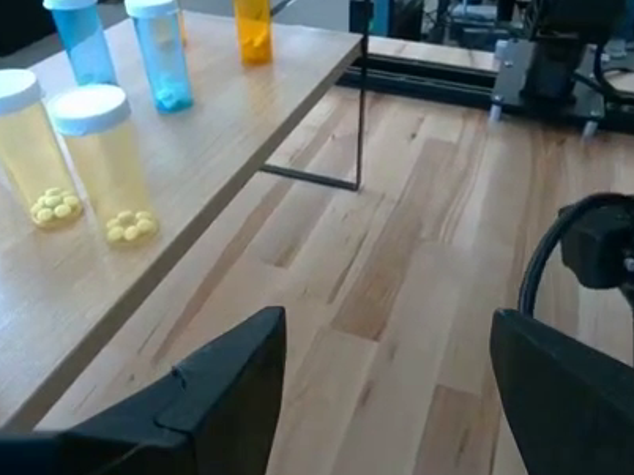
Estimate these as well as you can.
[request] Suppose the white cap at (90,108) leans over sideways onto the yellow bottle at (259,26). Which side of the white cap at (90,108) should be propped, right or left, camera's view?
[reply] right
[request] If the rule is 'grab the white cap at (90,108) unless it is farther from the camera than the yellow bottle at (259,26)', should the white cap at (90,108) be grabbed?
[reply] yes
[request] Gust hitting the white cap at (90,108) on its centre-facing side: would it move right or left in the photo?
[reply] left
